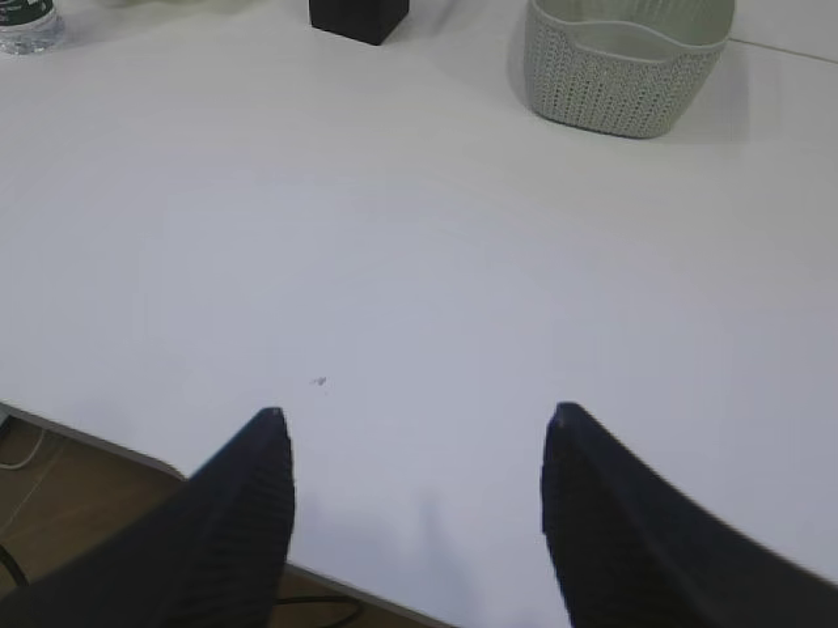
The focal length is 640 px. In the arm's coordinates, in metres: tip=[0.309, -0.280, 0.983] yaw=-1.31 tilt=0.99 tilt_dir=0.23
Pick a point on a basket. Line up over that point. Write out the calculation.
Basket: pixel (616, 66)
Going straight down, the gripper lands at: (386, 589)
Error right in the picture ≈ 0.163 m
Error up in the picture ≈ 0.346 m
Picture right, in the arm's axes = (cos(yaw), sin(yaw)) = (cos(-1.31), sin(-1.31)) = (0.258, -0.966)
Picture up, in the arm's axes = (-sin(yaw), cos(yaw)) = (0.966, 0.258)
Move = error right * picture right + error up * picture up = 0.163 * (0.258, -0.966) + 0.346 * (0.966, 0.258) = (0.376, -0.068) m
Target = tip + move = (0.309, -0.280) + (0.376, -0.068) = (0.685, -0.348) m
Distance to move = sqrt(0.376^2 + (-0.068)^2) = 0.382 m
Lined up before moving (within 0.02 m)? 0.382 >= 0.02, so no
